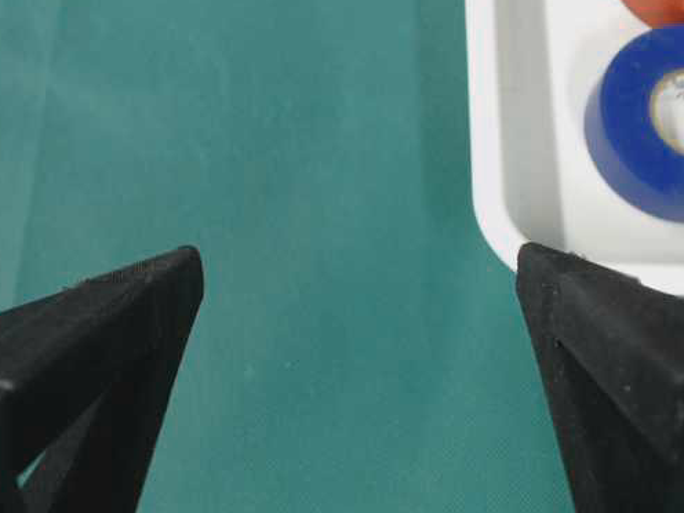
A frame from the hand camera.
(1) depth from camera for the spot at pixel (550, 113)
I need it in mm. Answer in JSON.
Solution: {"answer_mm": 342}
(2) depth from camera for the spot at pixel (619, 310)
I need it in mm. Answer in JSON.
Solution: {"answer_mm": 113}
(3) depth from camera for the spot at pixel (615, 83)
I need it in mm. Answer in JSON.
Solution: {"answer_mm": 326}
